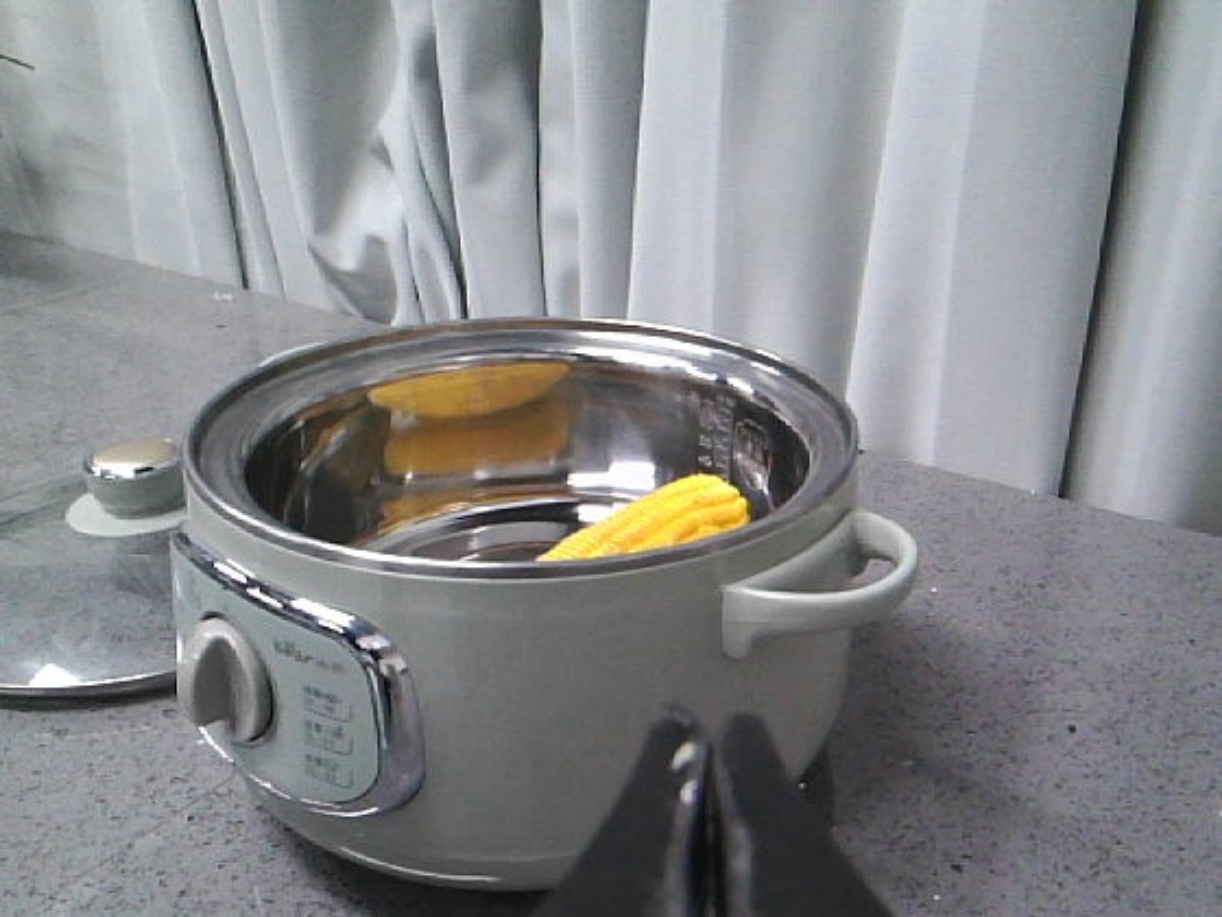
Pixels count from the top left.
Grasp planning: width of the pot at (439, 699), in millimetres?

Around 224 mm, I'd say.

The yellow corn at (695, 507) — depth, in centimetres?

I'd estimate 42.6 cm.

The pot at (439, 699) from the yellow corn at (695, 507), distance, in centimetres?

About 15.3 cm, straight-line.

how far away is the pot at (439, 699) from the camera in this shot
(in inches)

11.9 in.

